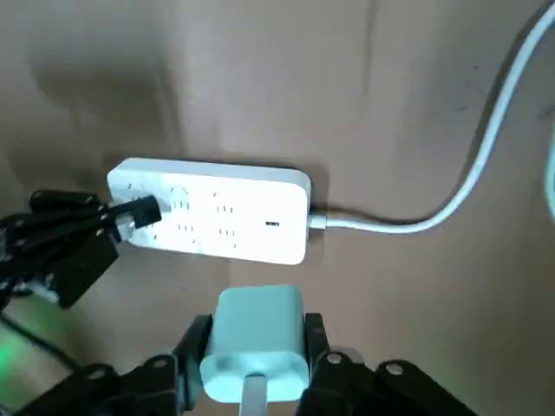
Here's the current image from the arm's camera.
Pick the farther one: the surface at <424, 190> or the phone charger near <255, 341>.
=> In terms of distance to the camera, between the surface at <424, 190> and the phone charger near <255, 341> the larger belongs to the surface at <424, 190>.
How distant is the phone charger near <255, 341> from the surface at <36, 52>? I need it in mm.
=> The surface at <36, 52> and the phone charger near <255, 341> sit about 303 millimetres from each other.
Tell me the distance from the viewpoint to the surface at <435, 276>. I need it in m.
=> The camera sees the surface at <435, 276> at a depth of 0.333 metres.
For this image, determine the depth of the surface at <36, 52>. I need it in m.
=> In camera coordinates, the surface at <36, 52> has a depth of 0.277 metres.
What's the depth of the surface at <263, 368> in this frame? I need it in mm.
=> In this image, the depth of the surface at <263, 368> is roughly 126 millimetres.
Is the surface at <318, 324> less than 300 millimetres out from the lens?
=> yes
